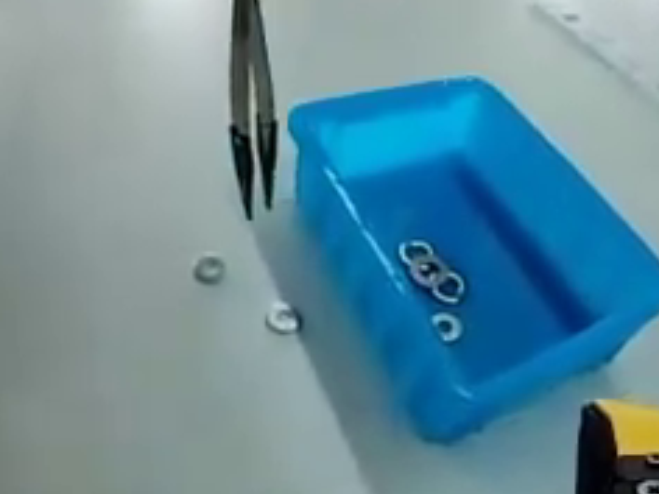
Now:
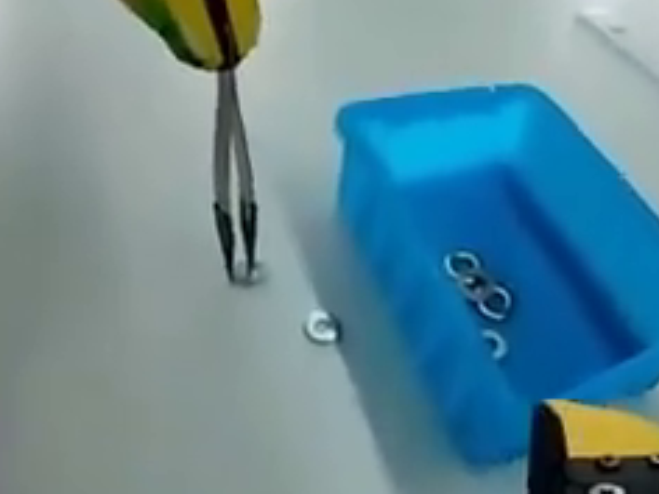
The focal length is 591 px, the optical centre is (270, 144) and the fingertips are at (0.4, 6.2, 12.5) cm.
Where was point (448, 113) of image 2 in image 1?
[399, 109]
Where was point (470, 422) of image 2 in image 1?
[425, 401]
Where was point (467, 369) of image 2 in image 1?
[422, 351]
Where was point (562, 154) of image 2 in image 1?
[512, 144]
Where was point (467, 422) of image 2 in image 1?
[423, 401]
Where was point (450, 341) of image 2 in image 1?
[405, 326]
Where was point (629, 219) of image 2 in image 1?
[577, 202]
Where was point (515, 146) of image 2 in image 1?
[466, 138]
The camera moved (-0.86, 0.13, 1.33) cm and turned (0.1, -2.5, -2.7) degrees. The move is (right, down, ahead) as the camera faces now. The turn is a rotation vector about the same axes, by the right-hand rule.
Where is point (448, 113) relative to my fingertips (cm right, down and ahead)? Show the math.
In image 1: (399, 109)
Lens distortion: too large to triangulate
Depth ≈ 28.8 cm
Right of the camera ≈ 9.0 cm
Down from the camera ≈ -1.6 cm
From the fingertips = (right, down, depth) − fingertips = (9.0, -1.6, 28.8) − (0.4, 6.2, 12.5) = (8.6, -7.8, 16.3) cm
Would the fingertips close on that exact spot? no
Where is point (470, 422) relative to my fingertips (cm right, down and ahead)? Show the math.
In image 1: (425, 401)
Lens distortion: too large to triangulate
Depth ≈ 18.3 cm
Right of the camera ≈ 7.1 cm
Down from the camera ≈ 9.8 cm
From the fingertips = (right, down, depth) − fingertips = (7.1, 9.8, 18.3) − (0.4, 6.2, 12.5) = (6.7, 3.6, 5.8) cm
Would the fingertips close on that exact spot? no
